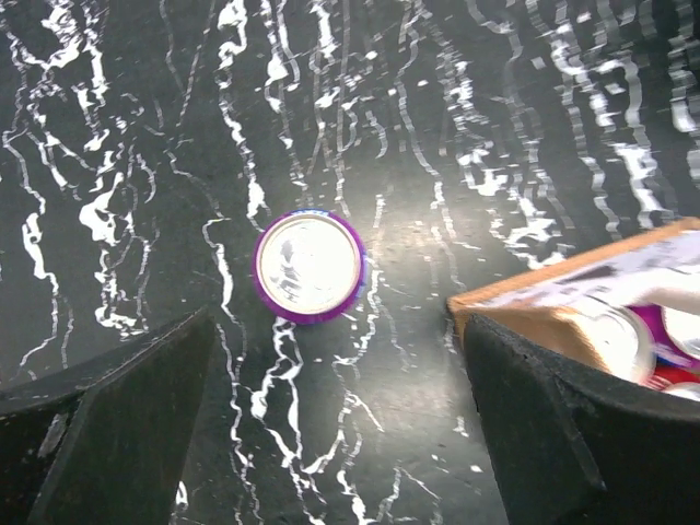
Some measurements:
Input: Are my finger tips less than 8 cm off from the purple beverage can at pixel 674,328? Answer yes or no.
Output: No
